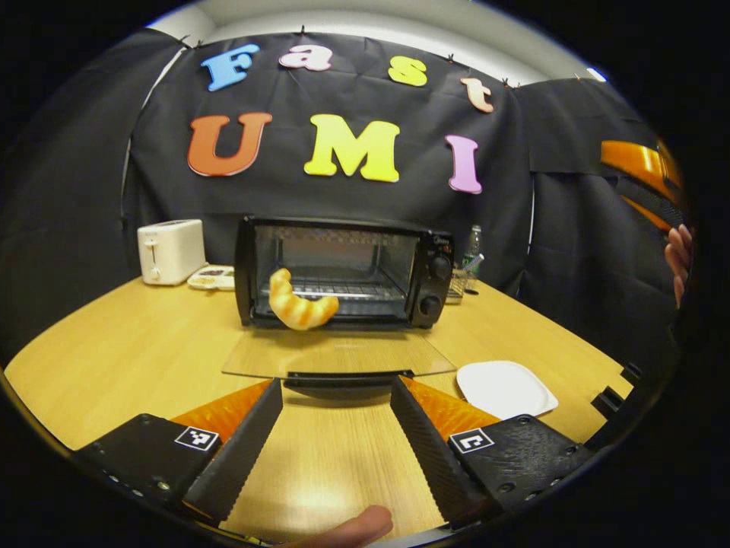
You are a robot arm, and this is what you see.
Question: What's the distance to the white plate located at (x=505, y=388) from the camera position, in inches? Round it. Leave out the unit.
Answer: 9

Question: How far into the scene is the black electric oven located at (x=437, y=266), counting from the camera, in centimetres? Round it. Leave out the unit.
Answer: 35

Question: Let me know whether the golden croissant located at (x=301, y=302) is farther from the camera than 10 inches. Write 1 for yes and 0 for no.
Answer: 1

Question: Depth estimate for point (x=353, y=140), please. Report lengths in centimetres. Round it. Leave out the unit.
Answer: 72

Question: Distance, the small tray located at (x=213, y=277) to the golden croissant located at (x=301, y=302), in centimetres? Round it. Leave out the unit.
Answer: 32

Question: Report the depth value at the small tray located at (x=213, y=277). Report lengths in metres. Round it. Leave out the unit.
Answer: 0.49

